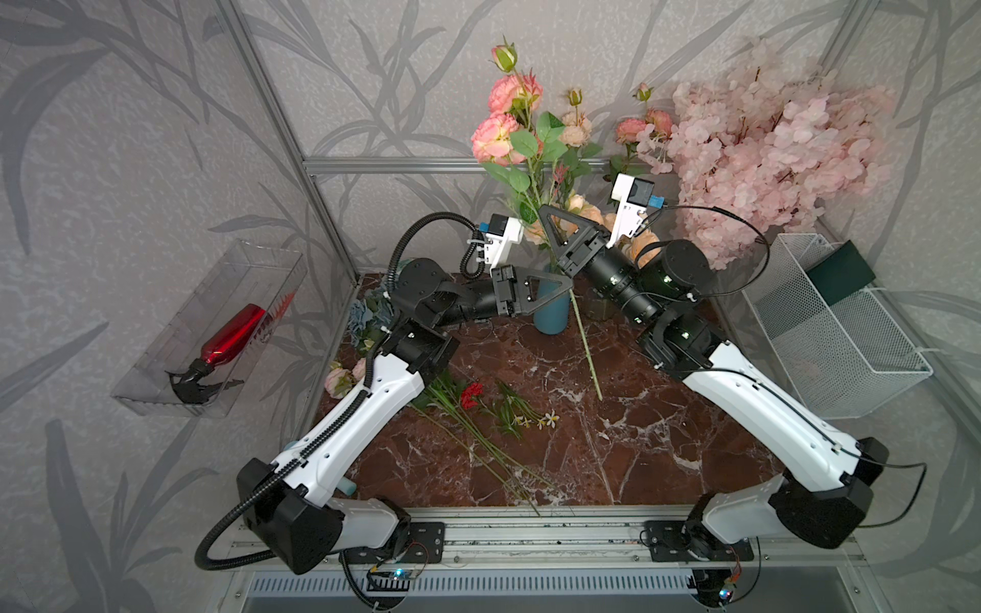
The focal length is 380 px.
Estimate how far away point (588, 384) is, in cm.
98.9
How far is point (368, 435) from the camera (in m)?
0.460
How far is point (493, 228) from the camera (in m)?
0.528
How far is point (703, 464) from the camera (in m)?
0.853
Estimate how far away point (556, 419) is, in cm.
88.6
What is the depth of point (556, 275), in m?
0.512
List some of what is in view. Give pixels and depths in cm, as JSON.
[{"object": "large peach rose spray", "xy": [576, 204], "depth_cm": 56.2}, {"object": "peach rose spray stem", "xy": [576, 130], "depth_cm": 80.7}, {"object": "pink cherry blossom tree", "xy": [751, 148], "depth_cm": 74.1}, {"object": "red carnation stem", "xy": [471, 393], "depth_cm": 91.2}, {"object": "blue-grey rose bunch", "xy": [375, 310], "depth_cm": 103.9}, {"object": "teal ceramic vase", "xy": [552, 317], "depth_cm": 99.1}]
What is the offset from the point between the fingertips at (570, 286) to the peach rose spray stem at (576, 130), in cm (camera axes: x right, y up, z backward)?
5.2, 35.2, -28.6
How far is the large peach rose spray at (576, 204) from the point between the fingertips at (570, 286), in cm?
13.3
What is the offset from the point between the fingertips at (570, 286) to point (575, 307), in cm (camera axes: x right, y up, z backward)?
0.6, -3.0, -0.3
